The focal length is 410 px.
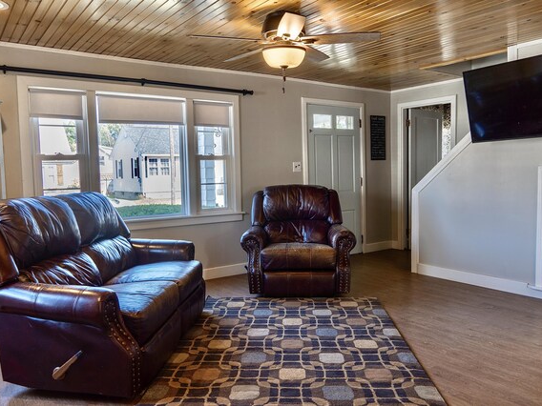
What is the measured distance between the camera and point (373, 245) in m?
5.96

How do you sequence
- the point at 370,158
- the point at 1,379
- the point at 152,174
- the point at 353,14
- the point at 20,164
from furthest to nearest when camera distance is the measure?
the point at 370,158, the point at 152,174, the point at 20,164, the point at 353,14, the point at 1,379

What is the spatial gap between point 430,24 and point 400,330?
7.70ft

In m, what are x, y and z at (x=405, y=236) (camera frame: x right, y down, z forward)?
(1.96, 0.49, 6.04)

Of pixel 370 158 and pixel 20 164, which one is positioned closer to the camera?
pixel 20 164

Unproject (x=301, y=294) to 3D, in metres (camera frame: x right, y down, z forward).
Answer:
(0.28, 0.85, 3.80)

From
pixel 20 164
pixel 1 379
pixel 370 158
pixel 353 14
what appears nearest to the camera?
pixel 1 379

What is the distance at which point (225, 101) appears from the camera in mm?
4609

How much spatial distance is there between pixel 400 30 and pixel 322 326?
2.42 m

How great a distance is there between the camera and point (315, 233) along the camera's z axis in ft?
14.0

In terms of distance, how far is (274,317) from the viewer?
3.31 meters

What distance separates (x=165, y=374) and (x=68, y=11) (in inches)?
97.4

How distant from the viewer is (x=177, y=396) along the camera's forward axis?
2.19m

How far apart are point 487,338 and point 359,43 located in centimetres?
255

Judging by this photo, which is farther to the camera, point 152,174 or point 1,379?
point 152,174

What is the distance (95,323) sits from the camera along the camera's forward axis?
6.66 ft

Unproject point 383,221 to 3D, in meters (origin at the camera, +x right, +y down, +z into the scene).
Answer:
(1.64, 0.27, 6.07)

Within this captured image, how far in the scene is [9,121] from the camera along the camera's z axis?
11.4 feet

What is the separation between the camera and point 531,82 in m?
3.46

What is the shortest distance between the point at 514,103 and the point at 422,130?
2.34 metres

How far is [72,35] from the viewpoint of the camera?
131 inches

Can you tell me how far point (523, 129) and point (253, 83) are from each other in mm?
2795
